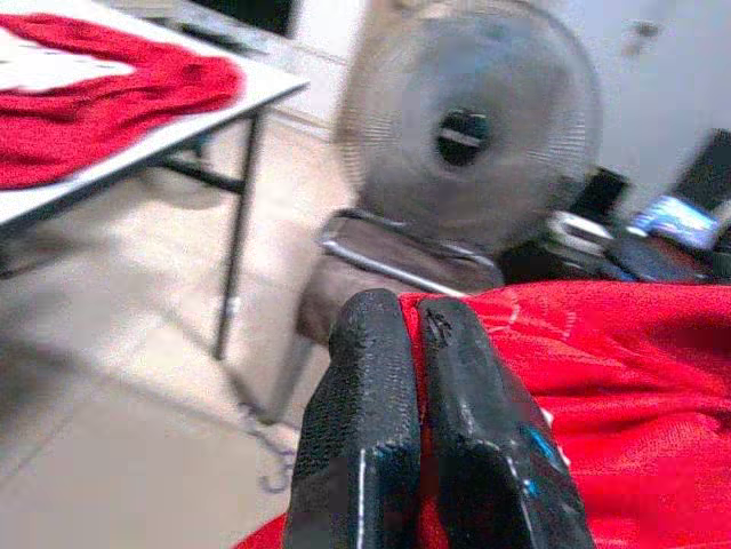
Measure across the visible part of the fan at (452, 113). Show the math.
Real span ≈ 48.2 cm
Edge pixels: (351, 88), (597, 150)
Span in the image = √((597 − 351)² + (150 − 88)²) = 254 px
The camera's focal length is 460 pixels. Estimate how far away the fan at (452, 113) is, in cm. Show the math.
Depth = focal length × real span ÷ span in the image = 460 × 48.2 ÷ 254 = 87.3 cm
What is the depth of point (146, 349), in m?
1.124
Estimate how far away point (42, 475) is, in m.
0.841
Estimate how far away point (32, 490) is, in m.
0.821
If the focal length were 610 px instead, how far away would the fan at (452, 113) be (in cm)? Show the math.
Depth = focal length × real span ÷ span in the image = 610 × 48.2 ÷ 254 = 115.8 cm
